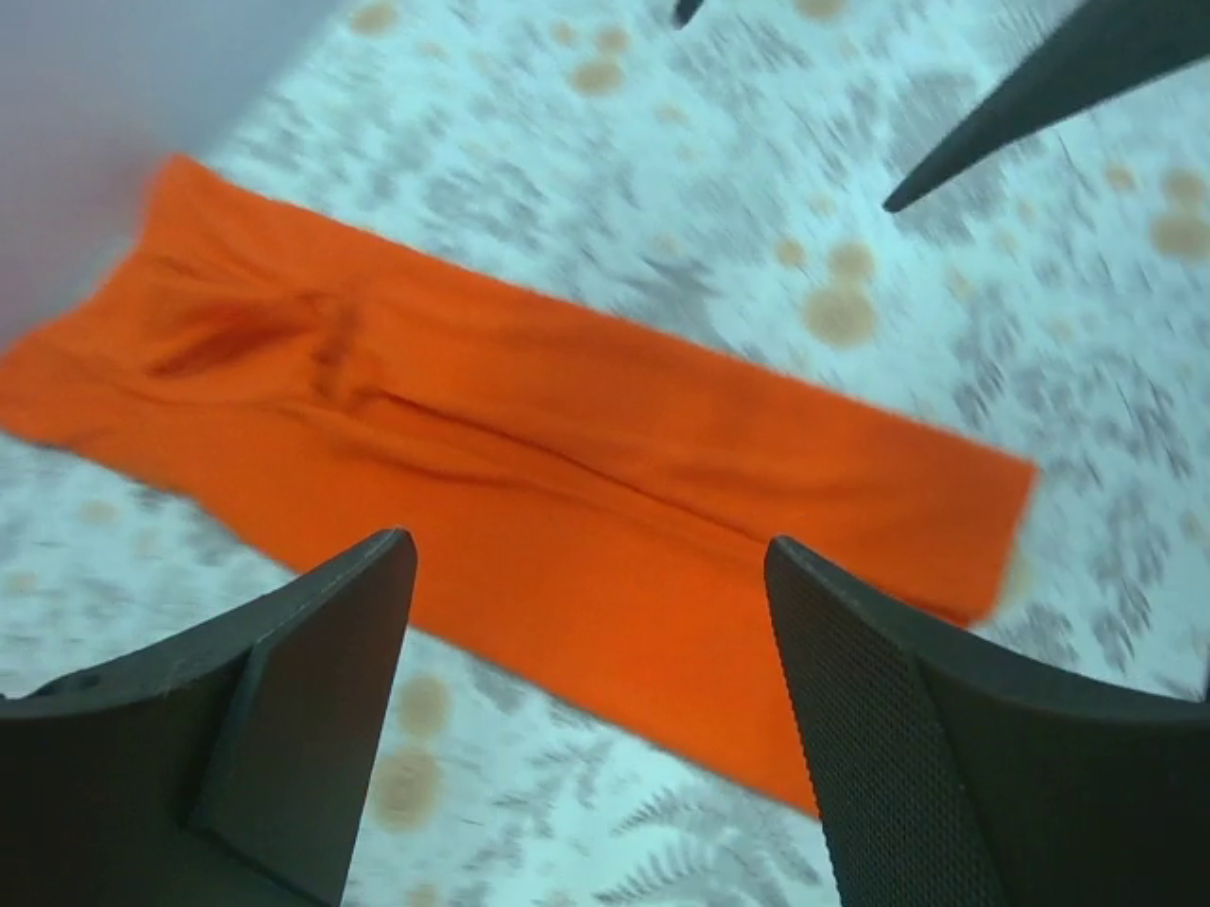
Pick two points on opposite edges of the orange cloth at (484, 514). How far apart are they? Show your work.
True size ≈ 21.6 cm
Edge pixels: (440, 635), (563, 302)
Size in pixels = √((563 - 440)² + (635 - 302)²) = 355 px
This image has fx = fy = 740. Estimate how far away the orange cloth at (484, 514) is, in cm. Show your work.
Distance = focal length · true size / size in pixels = 740 · 21.6 / 355 = 45.0 cm
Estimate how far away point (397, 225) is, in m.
0.516
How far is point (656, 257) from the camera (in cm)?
48.6
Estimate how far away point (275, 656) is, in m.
0.088
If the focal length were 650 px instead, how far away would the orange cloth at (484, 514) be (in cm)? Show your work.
Distance = focal length · true size / size in pixels = 650 · 21.6 / 355 = 39.5 cm
